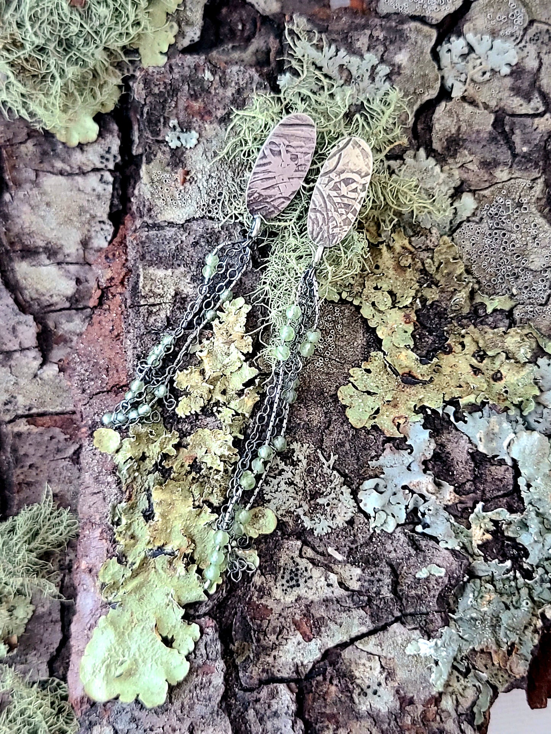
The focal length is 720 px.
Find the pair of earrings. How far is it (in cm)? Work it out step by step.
Position in the image: (297, 330)
Edge pixels: (205, 586), (311, 120)
Apparent size = sqrt((311 - 205)^2 + (586 - 120)^2) = 478 px
Physical size: about 8.8 cm
Depth = focal length * physical size / apparent size = 720 * 8.8 / 478 = 13.3 cm
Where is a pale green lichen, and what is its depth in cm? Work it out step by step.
Position in the image: (171, 522)
Edge pixels: (121, 698), (239, 299)
Apparent size = sqrt((239 - 121)^2 + (698 - 299)^2) = 416 px
Physical size: about 7.6 cm
Depth = focal length * physical size / apparent size = 720 * 7.6 / 416 = 13.2 cm
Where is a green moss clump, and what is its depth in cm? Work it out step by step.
Position in the image: (331, 122)
Edge pixels: (270, 354), (337, 48)
Apparent size = sqrt((337 - 270)^2 + (354 - 48)^2) = 313 px
Physical size: about 5.8 cm
Depth = focal length * physical size / apparent size = 720 * 5.8 / 313 = 13.3 cm
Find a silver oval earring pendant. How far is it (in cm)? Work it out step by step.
Position in the image: (340, 191)
Edge pixels: (320, 246), (359, 139)
Apparent size = sqrt((359 - 320)^2 + (246 - 139)^2) = 114 px
Physical size: about 2.1 cm
Depth = focal length * physical size / apparent size = 720 * 2.1 / 114 = 13.3 cm
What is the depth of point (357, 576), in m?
0.133
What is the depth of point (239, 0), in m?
0.134
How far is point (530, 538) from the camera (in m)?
0.135
